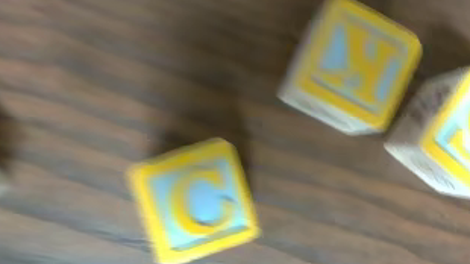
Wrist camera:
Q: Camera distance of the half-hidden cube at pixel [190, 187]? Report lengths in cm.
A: 14.0 centimetres
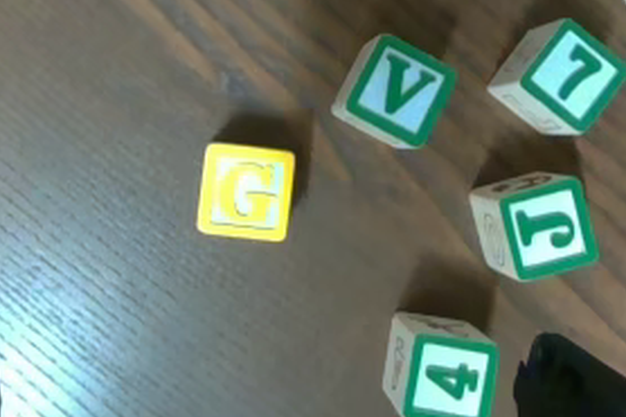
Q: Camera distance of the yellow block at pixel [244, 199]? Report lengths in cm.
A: 24.5 centimetres
